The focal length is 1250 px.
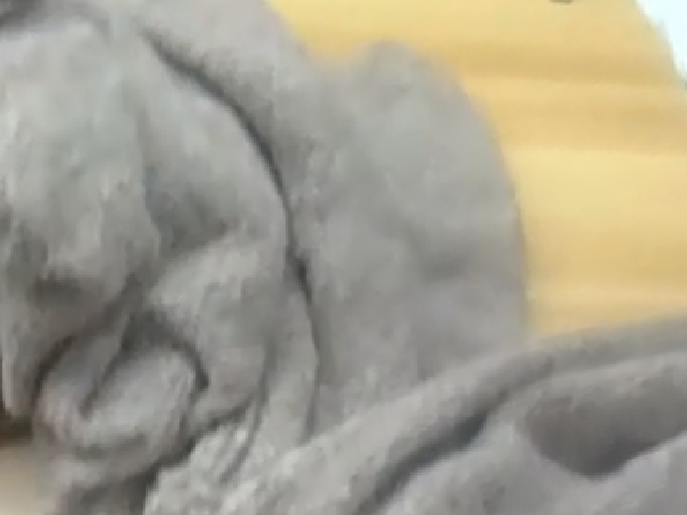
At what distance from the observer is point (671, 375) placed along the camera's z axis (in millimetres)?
568

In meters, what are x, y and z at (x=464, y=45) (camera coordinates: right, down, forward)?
(0.091, -0.159, 0.942)

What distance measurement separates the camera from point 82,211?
1.814ft

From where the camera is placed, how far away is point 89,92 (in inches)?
23.65

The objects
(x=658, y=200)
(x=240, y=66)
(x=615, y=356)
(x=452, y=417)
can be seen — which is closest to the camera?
(x=452, y=417)

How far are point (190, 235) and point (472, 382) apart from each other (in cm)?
15.1

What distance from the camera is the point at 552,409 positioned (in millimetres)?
573

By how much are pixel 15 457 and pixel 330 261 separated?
0.594ft

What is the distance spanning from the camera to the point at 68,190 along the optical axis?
1.823ft

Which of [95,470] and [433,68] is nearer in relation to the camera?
[95,470]

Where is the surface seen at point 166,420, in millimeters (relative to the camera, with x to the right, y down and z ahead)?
(-76, 71, 549)

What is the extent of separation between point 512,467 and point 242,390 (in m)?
0.124

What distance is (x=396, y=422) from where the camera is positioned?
53.8 centimetres

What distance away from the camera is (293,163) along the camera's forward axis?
0.637 m

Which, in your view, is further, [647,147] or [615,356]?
[647,147]

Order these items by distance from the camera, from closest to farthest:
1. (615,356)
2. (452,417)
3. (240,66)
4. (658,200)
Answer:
(452,417) → (615,356) → (240,66) → (658,200)

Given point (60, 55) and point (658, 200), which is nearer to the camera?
point (60, 55)

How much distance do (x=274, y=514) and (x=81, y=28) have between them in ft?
0.937

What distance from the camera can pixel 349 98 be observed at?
806 mm

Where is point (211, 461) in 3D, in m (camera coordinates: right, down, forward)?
(-0.056, 0.087, 0.543)

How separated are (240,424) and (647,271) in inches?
13.44

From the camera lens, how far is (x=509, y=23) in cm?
94.3

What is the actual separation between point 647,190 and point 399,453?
0.356 m
